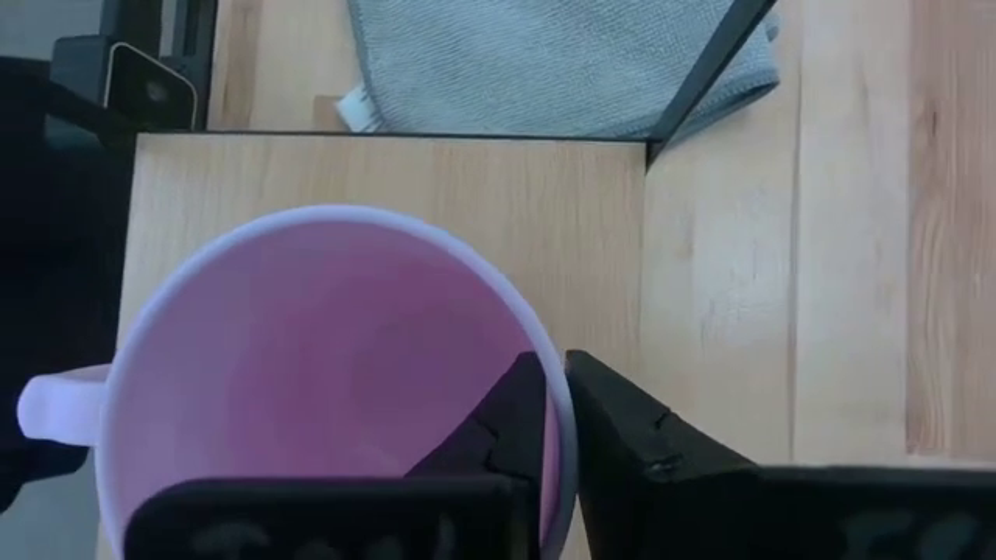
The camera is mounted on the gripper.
Q: how should u move the fingers to reach the pale shelf board at column 389, row 171 (side, height, depth)
A: 5.1 centimetres to the left, 2.8 centimetres up and 9.2 centimetres forward to get there.
